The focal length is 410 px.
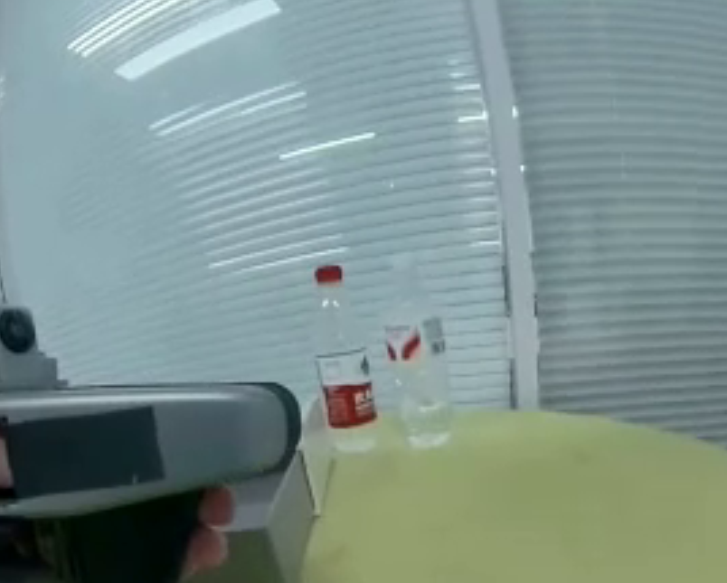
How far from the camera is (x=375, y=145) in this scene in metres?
0.669

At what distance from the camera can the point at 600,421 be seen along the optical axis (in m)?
0.469

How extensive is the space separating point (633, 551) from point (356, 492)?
0.265 m

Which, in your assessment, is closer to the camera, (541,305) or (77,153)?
(541,305)

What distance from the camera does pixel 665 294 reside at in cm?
55.7

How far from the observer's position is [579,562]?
21.1 centimetres

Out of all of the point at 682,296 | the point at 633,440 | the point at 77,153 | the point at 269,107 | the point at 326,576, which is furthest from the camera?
the point at 77,153

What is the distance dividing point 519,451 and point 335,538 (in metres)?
0.240

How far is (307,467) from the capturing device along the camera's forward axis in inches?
13.63

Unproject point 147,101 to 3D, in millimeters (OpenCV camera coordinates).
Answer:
(-399, -379, 768)

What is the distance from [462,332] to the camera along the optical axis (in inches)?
25.25

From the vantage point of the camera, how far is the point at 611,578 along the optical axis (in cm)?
18.8

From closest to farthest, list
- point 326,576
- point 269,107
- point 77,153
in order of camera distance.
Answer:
point 326,576 → point 269,107 → point 77,153

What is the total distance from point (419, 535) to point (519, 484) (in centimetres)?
12.2

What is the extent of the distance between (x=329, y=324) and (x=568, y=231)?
14.90 inches

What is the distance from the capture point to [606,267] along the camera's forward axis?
0.581 metres

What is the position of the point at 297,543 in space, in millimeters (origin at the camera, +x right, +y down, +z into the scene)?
(-54, 182, 261)

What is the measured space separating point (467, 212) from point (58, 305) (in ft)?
2.866

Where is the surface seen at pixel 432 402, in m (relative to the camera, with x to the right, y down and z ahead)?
(0.084, 0.131, 0.479)

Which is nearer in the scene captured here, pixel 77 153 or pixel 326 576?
pixel 326 576

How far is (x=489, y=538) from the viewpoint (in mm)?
260

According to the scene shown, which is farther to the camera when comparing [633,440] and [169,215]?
[169,215]

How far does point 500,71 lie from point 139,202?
0.652m
